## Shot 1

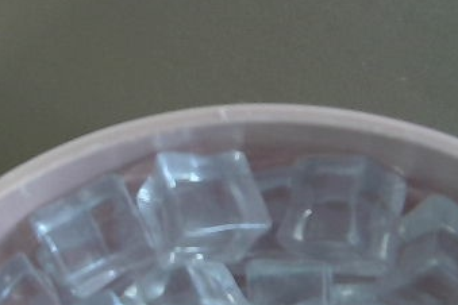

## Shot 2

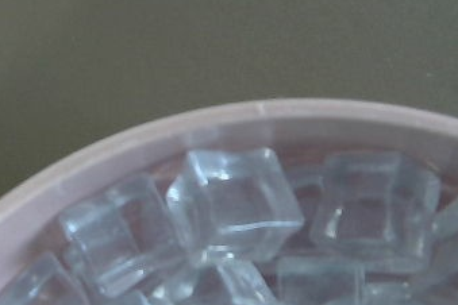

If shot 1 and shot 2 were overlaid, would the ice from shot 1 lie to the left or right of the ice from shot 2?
left
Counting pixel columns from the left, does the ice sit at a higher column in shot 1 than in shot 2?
no
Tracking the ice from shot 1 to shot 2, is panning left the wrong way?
yes
